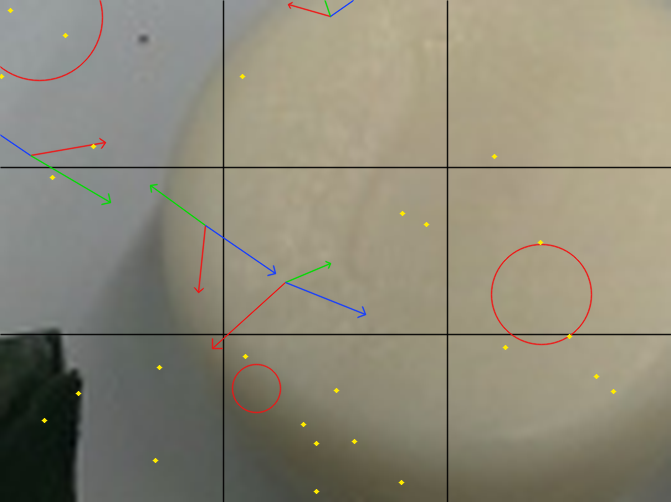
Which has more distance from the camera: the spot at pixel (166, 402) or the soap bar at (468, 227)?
The spot at pixel (166, 402) is further away.
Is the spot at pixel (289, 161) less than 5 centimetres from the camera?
Nope
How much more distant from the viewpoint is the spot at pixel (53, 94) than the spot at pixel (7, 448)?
Roughly 8.4 centimetres farther from the camera.
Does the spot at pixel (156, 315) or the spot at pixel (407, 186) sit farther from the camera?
Farther: the spot at pixel (156, 315)
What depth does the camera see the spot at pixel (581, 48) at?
The spot at pixel (581, 48) sits about 11.8 centimetres away.
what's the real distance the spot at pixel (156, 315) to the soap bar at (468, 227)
About 5.4 centimetres.
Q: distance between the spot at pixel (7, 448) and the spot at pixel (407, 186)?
Roughly 5.0 centimetres.
